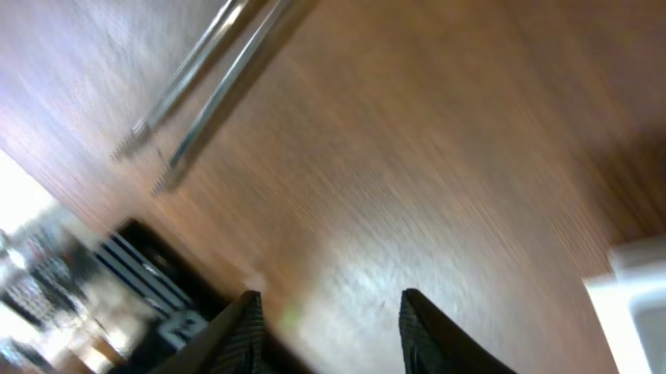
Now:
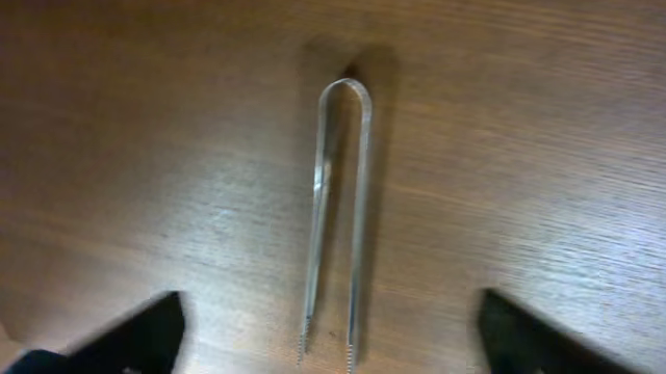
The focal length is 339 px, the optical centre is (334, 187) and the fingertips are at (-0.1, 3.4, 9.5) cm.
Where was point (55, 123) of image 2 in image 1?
out of view
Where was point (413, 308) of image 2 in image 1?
[238, 169]
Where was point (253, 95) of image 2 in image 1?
out of view
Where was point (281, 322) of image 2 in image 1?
[120, 113]
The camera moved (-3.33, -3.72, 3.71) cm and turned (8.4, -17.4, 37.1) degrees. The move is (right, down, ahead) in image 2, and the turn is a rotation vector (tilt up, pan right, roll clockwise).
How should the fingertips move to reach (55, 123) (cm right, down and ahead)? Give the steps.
In image 1: out of view, so can't triangulate
Estimated depth ≈ 21.2 cm
Right of the camera ≈ -17.7 cm
Down from the camera ≈ -4.1 cm
Offset = (right, down, depth) − fingertips = (-17.7, -4.1, 21.2) − (-0.1, 3.4, 9.5) = (-17.6, -7.5, 11.7) cm
Between the fingers? no
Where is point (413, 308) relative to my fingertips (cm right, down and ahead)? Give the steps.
In image 1: (238, 169)
Lens distortion: small
With the camera's turn undone = (238, 169) rotated by (-8.4, 17.4, -37.1) degrees = (360, 244)
Shift in y = 244 − 308 = -64 px
Pixels from centre = 244 − 187 = 57 px
Depth = (focal length × move down − pixels from centre × move ahead) ÷ shift = (339 × (-3.72) − 57 × 3.71) ÷ (-64) = (-1261.08 − 211.47) ÷ (-64) = -1472.55 ÷ (-64) = 23.0 cm
Right of the camera = (x − centre x) × depth ÷ focal length = (413 − 334) × 23.0 ÷ 339 = 5.4 cm
Down from the camera = (y − centre y) × depth ÷ focal length = (308 − 187) × 23.0 ÷ 339 = 8.2 cm
Offset = (right, down, depth) − fingertips = (5.4, 8.2, 23.0) − (-0.1, 3.4, 9.5) = (5.5, 4.8, 13.5) cm
Between the fingers? no
